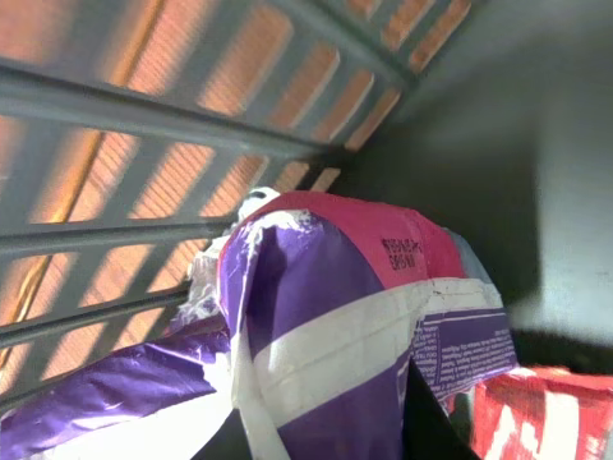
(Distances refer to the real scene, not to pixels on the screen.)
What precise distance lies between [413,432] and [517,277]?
117mm

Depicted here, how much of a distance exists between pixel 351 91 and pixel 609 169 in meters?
0.093

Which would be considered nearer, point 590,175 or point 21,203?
point 21,203

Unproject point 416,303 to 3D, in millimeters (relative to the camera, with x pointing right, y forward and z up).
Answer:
(22, 83, -15)

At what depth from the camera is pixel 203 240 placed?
0.142 metres

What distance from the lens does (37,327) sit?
11.7 cm

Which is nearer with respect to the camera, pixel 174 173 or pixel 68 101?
pixel 68 101

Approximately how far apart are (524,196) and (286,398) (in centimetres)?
12.8

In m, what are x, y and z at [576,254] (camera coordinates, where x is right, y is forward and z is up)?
(0.098, 0.144, -0.009)

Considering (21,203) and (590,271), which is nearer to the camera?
(21,203)

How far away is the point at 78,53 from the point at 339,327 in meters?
0.061

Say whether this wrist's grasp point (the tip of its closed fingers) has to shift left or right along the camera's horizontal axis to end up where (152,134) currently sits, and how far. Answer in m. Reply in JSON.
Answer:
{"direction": "left", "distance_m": 0.038}

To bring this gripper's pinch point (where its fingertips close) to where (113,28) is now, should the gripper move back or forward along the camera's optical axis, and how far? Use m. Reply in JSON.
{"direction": "back", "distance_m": 0.026}

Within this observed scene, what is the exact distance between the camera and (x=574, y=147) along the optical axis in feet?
0.463

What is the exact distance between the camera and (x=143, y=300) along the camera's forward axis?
0.475ft

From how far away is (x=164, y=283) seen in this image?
145 mm

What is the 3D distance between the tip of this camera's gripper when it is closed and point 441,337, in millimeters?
33

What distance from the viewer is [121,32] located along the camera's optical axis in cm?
7.1

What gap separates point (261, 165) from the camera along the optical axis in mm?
130

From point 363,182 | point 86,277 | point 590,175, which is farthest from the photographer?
point 363,182

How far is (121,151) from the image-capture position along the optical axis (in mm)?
90

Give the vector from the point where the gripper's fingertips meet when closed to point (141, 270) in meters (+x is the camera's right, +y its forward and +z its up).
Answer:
(-0.056, 0.036, 0.021)

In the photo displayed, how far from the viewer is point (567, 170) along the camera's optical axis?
0.468ft

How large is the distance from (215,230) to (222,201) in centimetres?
1.5

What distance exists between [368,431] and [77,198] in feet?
0.249

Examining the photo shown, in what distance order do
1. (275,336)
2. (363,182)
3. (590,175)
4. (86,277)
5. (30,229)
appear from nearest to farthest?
(275,336)
(30,229)
(86,277)
(590,175)
(363,182)

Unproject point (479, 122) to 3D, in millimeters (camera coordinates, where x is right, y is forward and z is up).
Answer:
(67, 156, 42)
